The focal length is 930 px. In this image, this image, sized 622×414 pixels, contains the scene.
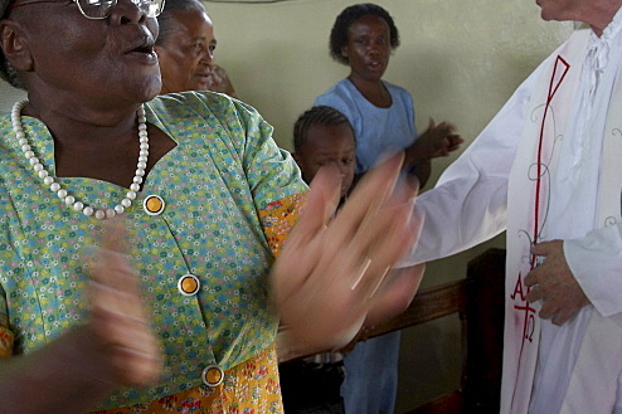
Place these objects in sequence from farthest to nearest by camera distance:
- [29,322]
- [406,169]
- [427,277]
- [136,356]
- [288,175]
[427,277] → [406,169] → [288,175] → [29,322] → [136,356]

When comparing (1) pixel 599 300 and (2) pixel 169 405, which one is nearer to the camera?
(2) pixel 169 405

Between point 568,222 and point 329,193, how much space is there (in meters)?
1.80

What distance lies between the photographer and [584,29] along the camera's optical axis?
3011 mm

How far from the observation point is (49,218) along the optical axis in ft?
3.90

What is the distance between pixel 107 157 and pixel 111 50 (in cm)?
16

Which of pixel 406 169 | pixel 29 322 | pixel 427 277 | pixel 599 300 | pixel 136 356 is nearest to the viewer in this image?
pixel 136 356

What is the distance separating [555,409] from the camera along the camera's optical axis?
2.81m

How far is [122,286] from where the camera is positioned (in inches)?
34.8

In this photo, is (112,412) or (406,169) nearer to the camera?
(112,412)

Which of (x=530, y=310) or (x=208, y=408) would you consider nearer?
(x=208, y=408)

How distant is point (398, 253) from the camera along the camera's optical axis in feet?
4.00

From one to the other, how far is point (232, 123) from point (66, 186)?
30 centimetres

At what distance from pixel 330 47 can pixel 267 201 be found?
341 centimetres

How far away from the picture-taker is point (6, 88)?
152 cm

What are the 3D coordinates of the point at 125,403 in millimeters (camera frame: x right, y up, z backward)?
(-234, -247, -1169)

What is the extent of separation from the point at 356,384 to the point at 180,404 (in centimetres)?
324

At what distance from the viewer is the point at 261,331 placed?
51.2 inches

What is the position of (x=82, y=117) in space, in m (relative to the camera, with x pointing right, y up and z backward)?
(-0.34, 0.13, -1.34)

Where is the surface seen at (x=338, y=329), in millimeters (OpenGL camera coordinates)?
(32, -153, -1201)

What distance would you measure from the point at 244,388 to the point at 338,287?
24cm

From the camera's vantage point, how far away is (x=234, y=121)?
4.70 ft

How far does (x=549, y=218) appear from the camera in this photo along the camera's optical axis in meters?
2.91
